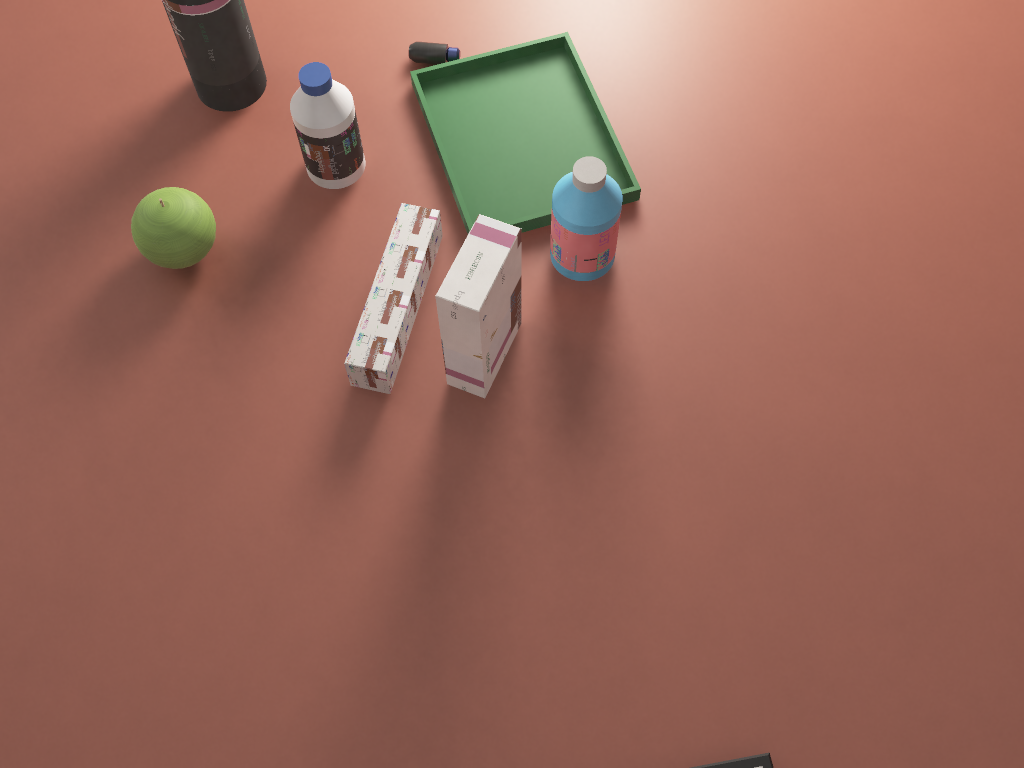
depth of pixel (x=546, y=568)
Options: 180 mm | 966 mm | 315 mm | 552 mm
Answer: 966 mm
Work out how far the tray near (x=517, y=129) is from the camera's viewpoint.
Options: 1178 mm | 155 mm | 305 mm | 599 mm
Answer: 1178 mm
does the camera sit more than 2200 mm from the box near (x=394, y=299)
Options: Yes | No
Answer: No
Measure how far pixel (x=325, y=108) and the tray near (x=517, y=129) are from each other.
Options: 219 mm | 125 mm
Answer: 219 mm
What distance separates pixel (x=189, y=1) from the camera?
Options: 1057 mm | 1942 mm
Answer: 1057 mm
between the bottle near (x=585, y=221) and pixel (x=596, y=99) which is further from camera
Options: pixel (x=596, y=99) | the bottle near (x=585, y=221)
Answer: pixel (x=596, y=99)
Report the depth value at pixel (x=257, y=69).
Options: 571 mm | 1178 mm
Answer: 1178 mm
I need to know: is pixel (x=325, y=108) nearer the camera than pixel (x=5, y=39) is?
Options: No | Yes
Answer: Yes
